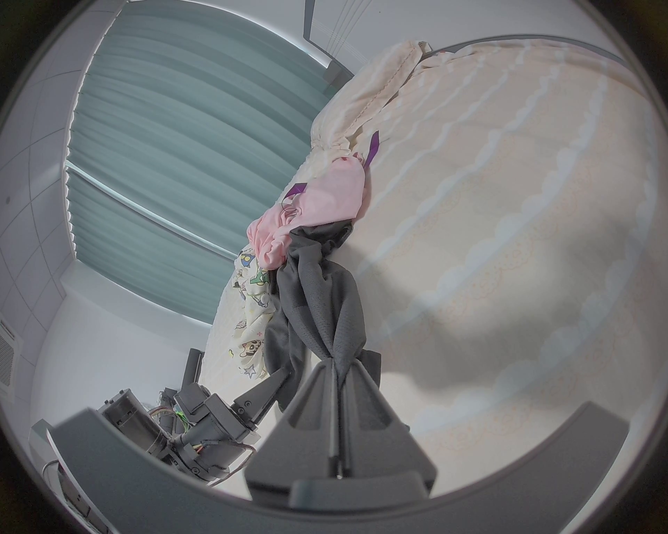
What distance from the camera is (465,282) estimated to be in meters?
0.11

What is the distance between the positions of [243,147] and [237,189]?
1.139 ft

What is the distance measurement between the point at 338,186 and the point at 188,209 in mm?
1739

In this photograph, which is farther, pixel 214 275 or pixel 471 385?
pixel 214 275

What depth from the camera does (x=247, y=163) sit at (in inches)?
47.58

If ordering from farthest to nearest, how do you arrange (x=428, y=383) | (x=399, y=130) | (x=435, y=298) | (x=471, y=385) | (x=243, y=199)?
(x=243, y=199) > (x=399, y=130) > (x=435, y=298) > (x=428, y=383) > (x=471, y=385)

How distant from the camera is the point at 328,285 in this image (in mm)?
138

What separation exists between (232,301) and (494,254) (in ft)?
3.31

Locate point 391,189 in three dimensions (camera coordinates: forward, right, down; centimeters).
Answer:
(21.9, 7.6, -10.2)

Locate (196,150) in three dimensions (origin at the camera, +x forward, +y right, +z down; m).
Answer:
(1.023, -1.055, -0.904)

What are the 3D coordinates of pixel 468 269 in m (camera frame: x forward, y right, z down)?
(0.111, 0.097, 0.001)

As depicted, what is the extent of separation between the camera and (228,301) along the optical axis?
986 mm

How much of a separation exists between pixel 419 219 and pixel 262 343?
30.9 centimetres

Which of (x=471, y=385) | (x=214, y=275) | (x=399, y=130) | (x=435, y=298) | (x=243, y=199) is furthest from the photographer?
(x=214, y=275)

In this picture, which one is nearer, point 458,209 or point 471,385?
point 471,385

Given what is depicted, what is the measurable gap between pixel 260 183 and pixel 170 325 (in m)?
2.45

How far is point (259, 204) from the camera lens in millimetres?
1455

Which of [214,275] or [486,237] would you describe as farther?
[214,275]

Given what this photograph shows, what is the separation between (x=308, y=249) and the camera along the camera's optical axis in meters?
0.19

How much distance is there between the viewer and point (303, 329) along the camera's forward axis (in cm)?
12.9

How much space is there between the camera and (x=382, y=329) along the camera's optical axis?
5.87 inches

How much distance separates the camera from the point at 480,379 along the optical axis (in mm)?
76

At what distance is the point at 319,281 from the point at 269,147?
145.3 cm
